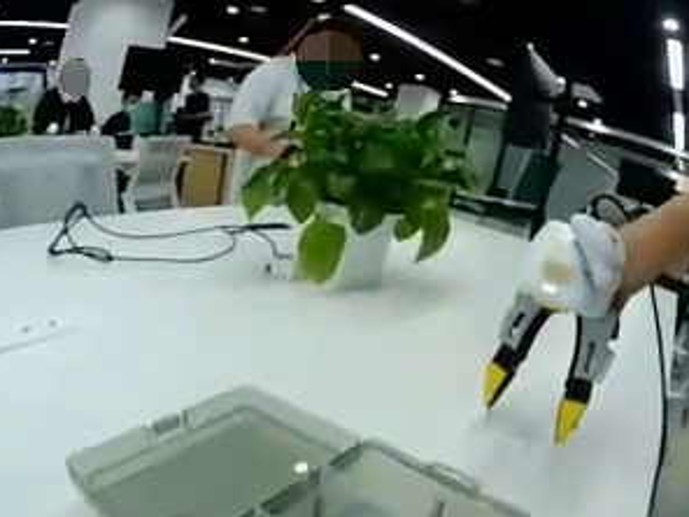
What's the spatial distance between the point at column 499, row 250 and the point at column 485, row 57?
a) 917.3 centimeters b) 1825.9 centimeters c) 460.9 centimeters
c) 460.9 centimeters

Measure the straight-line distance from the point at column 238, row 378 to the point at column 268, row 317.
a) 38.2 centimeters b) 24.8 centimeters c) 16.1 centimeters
c) 16.1 centimeters

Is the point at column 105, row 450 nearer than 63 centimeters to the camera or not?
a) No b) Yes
b) Yes

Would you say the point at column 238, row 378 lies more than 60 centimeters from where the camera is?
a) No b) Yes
a) No

